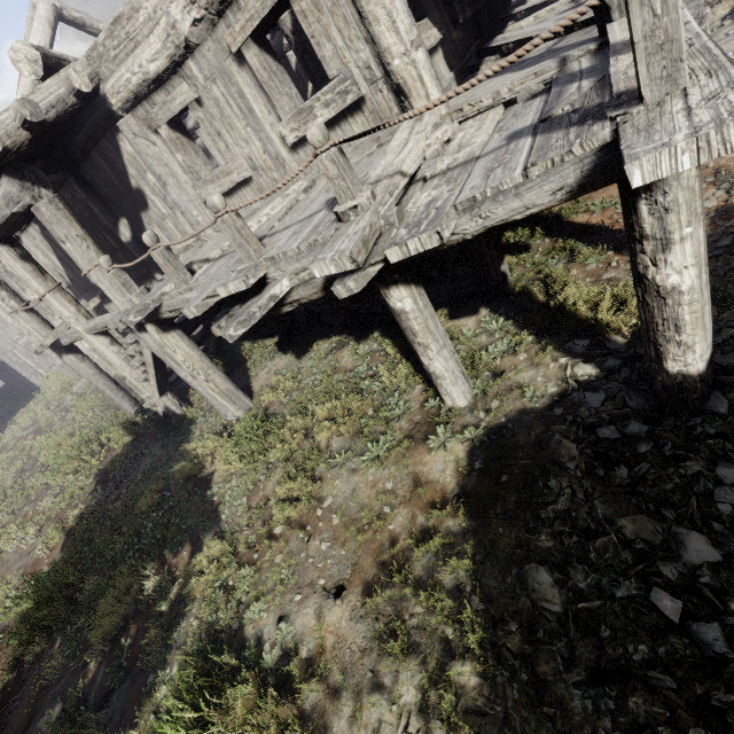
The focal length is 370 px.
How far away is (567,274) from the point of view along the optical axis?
4969mm

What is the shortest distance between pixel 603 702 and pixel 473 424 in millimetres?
2512

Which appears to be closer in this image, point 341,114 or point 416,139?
point 416,139

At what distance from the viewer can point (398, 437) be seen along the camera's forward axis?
16.0 ft

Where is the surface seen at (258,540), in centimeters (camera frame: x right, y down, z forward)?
(-147, 236, 498)

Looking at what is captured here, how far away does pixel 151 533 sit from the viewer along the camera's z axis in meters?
6.27

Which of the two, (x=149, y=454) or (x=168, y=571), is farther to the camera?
(x=149, y=454)

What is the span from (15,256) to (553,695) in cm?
972

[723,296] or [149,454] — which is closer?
[723,296]

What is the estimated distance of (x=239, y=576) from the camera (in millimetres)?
4660

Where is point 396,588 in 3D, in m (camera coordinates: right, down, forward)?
(0.29, 2.17, 3.58)

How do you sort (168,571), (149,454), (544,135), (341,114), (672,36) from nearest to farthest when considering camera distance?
1. (672,36)
2. (544,135)
3. (341,114)
4. (168,571)
5. (149,454)

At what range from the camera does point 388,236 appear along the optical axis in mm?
3129

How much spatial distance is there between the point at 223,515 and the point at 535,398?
480 cm

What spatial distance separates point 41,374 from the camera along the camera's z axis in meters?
20.2

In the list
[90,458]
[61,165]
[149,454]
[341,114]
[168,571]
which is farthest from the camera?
[90,458]

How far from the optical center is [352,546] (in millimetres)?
4152

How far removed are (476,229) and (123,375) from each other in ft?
28.8

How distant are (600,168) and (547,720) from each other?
12.0 feet

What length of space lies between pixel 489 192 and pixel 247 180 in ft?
16.4

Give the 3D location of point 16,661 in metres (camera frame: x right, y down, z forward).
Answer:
(-5.66, 4.75, 5.93)

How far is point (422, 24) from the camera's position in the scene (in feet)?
16.1

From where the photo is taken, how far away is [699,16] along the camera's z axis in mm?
3016
